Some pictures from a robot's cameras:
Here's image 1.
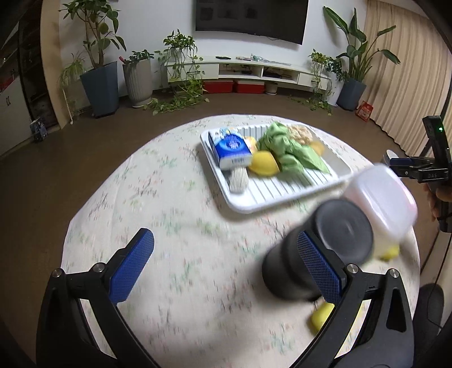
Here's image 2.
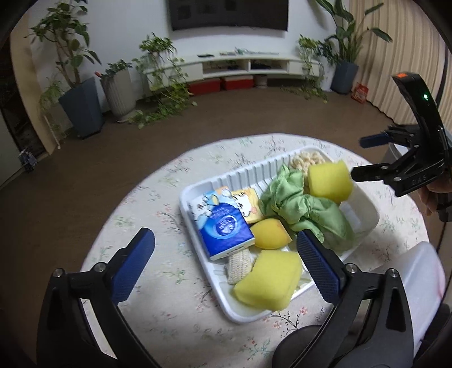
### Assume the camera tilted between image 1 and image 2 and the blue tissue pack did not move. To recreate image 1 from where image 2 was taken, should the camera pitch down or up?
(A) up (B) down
(B) down

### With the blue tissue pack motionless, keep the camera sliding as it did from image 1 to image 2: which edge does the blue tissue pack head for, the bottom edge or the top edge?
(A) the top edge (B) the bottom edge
(B) the bottom edge

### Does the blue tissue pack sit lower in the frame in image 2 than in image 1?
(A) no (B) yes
(B) yes

